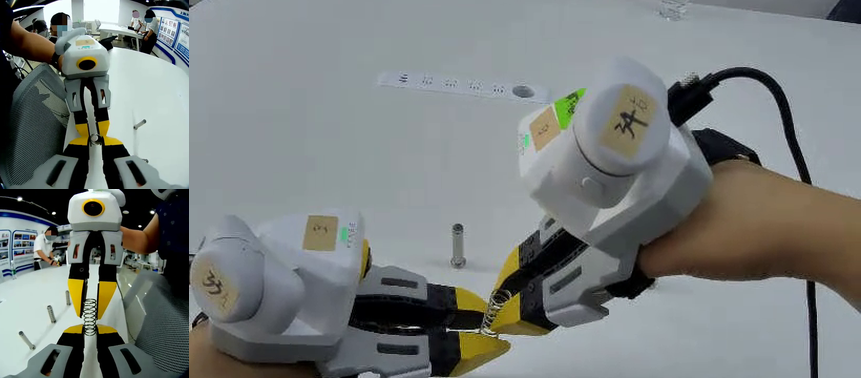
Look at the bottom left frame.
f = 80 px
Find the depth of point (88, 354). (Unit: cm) Approximately 12.8 cm
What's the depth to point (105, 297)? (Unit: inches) Approximately 3.6 in
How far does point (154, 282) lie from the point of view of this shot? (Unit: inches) Approximately 8.9 in
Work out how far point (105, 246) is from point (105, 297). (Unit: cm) Approximately 6.7 cm
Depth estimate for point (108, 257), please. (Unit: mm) Approximately 101 mm
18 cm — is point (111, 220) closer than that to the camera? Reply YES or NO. YES
